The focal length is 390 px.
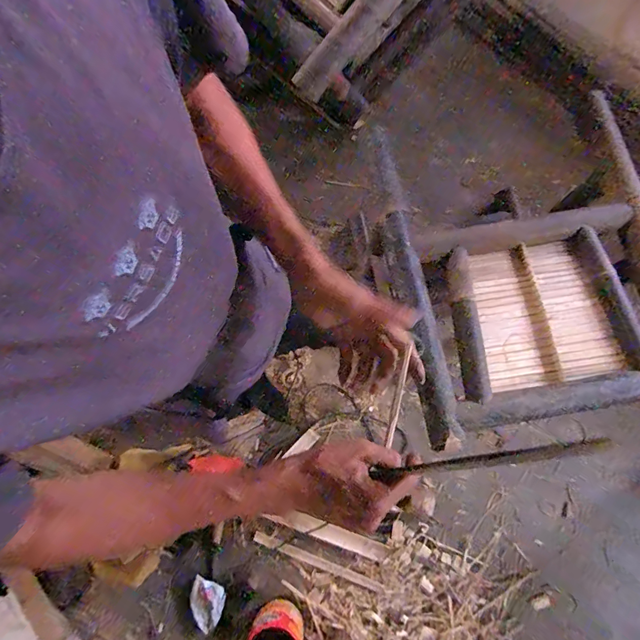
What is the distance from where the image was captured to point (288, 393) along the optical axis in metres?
0.412

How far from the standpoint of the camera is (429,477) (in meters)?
1.181

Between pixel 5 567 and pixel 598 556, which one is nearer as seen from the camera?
pixel 5 567

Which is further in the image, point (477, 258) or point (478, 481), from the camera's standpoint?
point (478, 481)

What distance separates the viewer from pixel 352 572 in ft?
3.703

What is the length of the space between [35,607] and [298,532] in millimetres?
674

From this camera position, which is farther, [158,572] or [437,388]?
[158,572]

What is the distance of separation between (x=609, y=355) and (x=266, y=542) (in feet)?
3.319

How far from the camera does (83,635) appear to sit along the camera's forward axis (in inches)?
39.74

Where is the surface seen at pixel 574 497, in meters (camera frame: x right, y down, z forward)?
(0.748, 0.523, 1.161)

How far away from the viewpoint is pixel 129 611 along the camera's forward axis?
1066 mm

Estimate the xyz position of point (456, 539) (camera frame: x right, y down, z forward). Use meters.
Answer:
(0.398, 0.638, 1.147)

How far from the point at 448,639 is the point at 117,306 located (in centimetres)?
127.6

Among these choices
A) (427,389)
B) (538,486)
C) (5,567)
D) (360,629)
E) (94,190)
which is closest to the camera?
(94,190)

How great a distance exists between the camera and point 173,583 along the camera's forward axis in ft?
3.599

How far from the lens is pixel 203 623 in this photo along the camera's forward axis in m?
1.053

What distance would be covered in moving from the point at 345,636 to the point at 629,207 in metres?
1.269

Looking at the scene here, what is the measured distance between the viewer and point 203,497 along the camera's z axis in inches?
44.50

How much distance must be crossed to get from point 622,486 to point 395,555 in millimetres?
684

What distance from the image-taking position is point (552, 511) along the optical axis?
3.806ft

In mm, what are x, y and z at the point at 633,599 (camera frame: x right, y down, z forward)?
(873, 780, 1099)

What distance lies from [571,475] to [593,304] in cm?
60.1

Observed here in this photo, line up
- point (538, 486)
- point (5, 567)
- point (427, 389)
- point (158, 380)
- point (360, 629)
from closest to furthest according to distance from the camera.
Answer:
1. point (158, 380)
2. point (427, 389)
3. point (5, 567)
4. point (360, 629)
5. point (538, 486)
